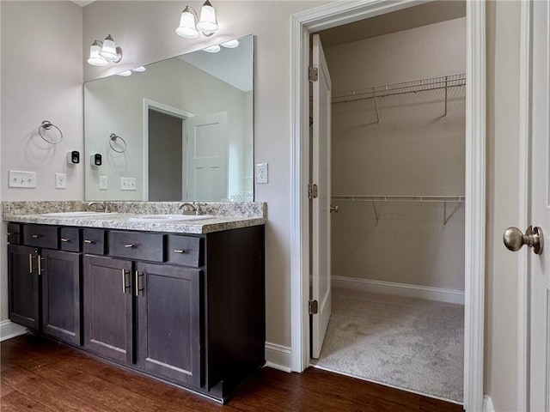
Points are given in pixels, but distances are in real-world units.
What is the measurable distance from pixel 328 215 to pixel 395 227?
1148 mm

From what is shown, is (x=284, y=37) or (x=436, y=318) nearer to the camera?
(x=284, y=37)

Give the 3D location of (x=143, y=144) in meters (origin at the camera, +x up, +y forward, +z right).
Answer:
(0.49, 2.53, -1.05)

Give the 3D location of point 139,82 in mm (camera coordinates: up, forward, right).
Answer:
(964, 2457, -1058)

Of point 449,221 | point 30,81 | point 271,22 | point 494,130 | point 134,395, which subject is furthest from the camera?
point 449,221

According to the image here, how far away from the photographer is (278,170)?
1827mm

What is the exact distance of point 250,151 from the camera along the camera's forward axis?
1.93m

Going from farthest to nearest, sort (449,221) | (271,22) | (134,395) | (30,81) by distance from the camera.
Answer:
(449,221), (30,81), (271,22), (134,395)

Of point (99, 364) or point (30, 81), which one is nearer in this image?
point (99, 364)

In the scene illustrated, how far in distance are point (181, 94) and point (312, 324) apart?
1835 millimetres

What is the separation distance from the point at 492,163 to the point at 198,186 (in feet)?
5.58

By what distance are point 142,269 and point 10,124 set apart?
164cm

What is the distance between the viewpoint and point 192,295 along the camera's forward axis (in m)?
1.43

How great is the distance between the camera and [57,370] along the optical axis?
1800mm

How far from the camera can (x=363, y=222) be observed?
10.9ft

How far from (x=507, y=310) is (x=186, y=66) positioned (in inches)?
89.7

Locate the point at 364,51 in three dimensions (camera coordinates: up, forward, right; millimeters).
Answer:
(1611, 3266, 933)

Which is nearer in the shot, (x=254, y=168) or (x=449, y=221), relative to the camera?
(x=254, y=168)

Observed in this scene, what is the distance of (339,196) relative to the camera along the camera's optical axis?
3422 mm

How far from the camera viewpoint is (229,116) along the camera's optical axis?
2.06m

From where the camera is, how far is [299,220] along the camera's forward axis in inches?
69.4

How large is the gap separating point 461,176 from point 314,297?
1.92m

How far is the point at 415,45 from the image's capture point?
303 cm
